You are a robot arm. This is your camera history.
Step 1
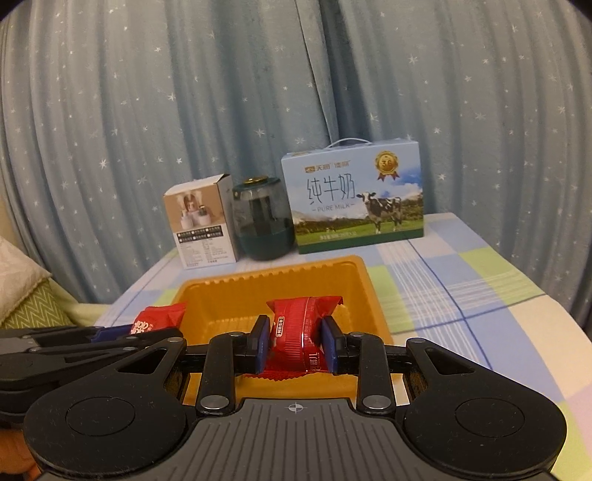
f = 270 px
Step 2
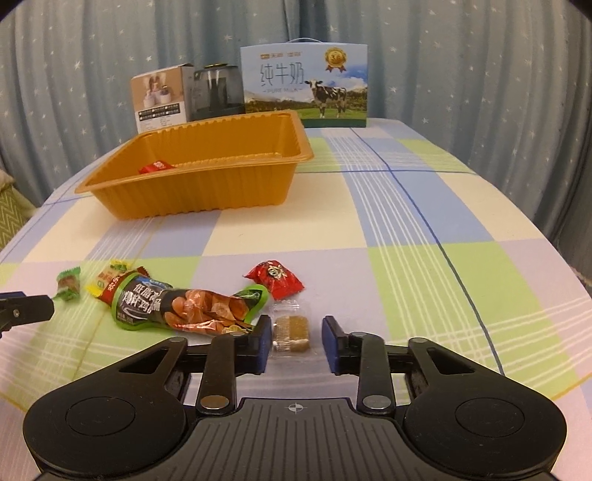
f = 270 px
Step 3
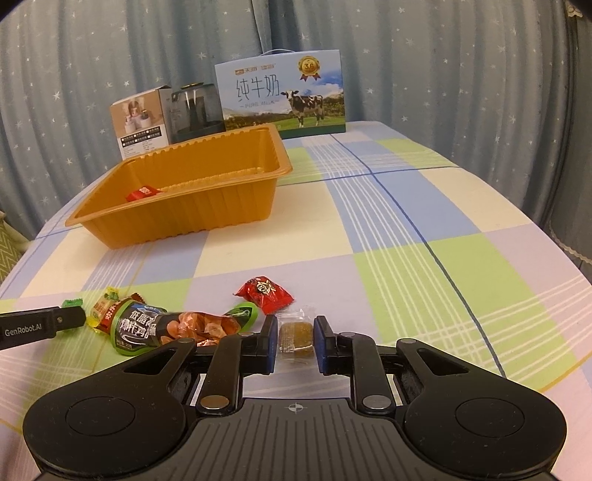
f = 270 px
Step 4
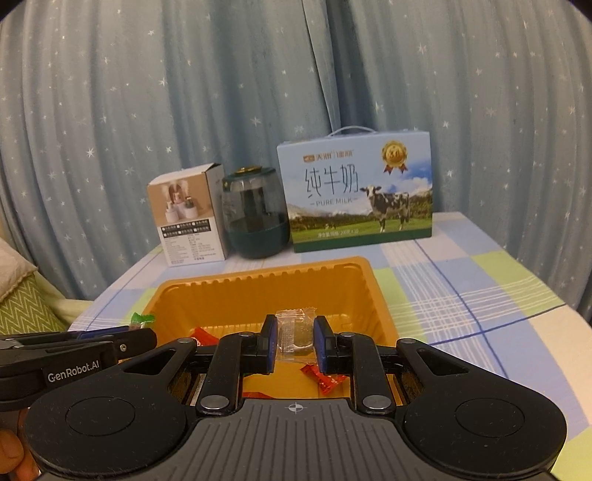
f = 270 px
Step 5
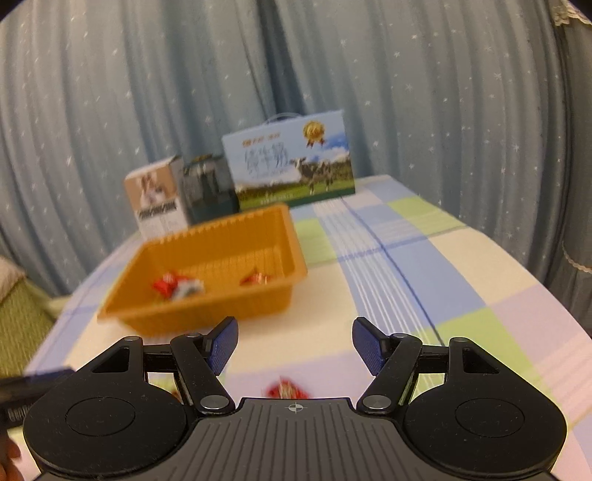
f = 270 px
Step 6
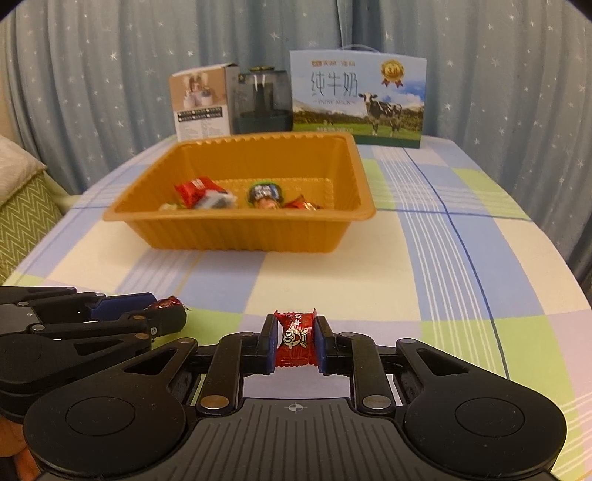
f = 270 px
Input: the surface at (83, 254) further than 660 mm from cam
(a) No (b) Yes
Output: (a)
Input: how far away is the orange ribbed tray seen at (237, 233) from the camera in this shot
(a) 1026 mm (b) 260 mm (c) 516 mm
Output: (b)
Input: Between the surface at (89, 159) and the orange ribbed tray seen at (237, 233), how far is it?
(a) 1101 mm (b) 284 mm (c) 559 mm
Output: (a)
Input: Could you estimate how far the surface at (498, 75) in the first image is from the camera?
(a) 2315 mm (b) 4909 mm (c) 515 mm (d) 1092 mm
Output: (c)
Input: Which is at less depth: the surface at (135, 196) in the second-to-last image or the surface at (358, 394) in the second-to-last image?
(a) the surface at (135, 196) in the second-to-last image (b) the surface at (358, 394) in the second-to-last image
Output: (b)
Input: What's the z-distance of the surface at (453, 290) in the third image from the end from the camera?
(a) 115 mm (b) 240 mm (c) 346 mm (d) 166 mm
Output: (c)
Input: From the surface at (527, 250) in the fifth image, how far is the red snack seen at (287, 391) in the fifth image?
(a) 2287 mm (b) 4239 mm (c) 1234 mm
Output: (c)
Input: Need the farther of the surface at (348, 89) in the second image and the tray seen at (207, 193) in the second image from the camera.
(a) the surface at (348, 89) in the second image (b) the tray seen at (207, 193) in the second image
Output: (a)
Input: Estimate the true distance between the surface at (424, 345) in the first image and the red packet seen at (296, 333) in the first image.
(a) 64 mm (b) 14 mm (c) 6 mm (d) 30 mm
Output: (a)
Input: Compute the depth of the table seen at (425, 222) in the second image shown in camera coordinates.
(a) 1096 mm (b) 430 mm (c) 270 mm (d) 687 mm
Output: (c)
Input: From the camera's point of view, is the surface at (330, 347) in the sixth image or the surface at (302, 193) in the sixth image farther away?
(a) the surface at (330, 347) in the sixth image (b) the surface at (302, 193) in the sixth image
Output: (b)
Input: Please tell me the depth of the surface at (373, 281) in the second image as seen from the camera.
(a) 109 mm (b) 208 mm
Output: (b)
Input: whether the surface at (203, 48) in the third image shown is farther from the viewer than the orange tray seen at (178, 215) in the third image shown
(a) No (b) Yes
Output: (b)
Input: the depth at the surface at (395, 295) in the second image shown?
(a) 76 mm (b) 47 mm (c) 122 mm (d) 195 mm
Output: (d)
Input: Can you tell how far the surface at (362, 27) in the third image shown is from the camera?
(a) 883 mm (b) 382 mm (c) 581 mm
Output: (c)
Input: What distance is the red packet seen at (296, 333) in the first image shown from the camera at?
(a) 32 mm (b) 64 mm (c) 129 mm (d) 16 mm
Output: (c)
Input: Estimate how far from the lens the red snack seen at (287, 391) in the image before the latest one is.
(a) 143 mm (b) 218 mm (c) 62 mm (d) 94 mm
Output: (b)
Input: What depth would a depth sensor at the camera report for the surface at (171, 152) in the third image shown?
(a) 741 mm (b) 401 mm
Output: (b)
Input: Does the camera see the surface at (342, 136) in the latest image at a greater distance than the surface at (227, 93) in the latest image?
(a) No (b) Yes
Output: (a)
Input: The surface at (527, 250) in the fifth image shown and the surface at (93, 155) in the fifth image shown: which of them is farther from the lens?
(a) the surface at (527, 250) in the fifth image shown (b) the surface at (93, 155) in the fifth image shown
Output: (a)
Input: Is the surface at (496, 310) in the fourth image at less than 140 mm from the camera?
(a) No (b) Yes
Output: (a)
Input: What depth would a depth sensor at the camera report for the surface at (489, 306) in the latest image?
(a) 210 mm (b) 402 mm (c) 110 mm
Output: (a)
